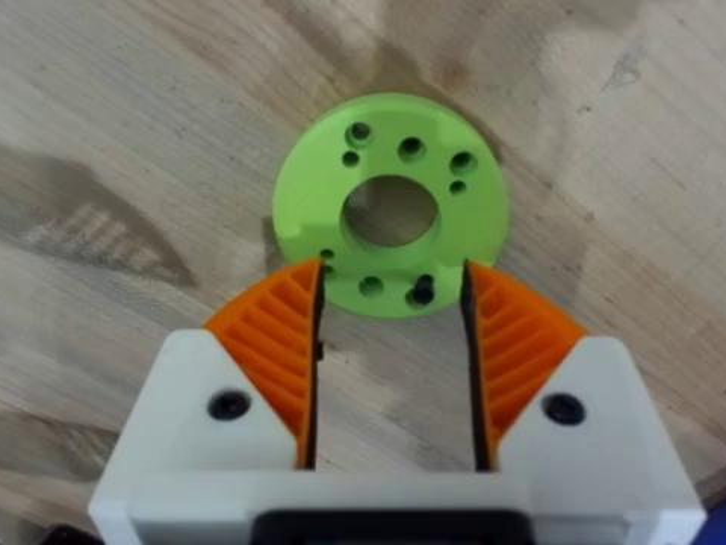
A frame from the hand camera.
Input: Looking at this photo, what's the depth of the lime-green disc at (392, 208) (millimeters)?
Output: Roughly 230 millimeters from the viewpoint.
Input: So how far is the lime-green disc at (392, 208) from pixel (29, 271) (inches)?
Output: About 6.4 inches.
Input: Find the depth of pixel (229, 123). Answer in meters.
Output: Pixel (229, 123) sits about 0.216 meters away.
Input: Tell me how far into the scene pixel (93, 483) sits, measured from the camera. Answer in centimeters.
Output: Pixel (93, 483) sits about 31.4 centimeters away.
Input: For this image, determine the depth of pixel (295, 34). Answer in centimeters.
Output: It's 20.1 centimeters away.
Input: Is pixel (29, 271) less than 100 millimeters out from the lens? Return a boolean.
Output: false
